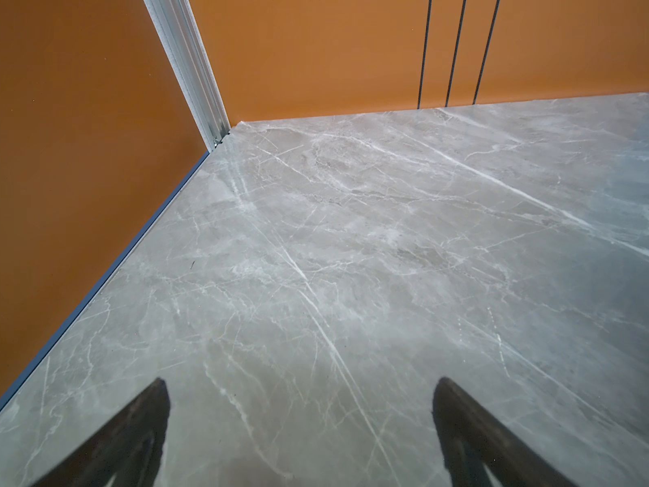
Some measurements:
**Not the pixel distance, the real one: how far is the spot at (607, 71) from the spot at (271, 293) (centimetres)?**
around 47.4cm

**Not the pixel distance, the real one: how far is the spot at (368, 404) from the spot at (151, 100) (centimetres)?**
around 41.6cm

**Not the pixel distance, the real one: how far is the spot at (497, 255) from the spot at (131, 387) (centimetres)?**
around 27.1cm

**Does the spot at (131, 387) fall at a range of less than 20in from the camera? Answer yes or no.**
yes

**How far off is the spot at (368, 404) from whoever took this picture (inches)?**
around 6.2in

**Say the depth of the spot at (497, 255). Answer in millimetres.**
around 213mm

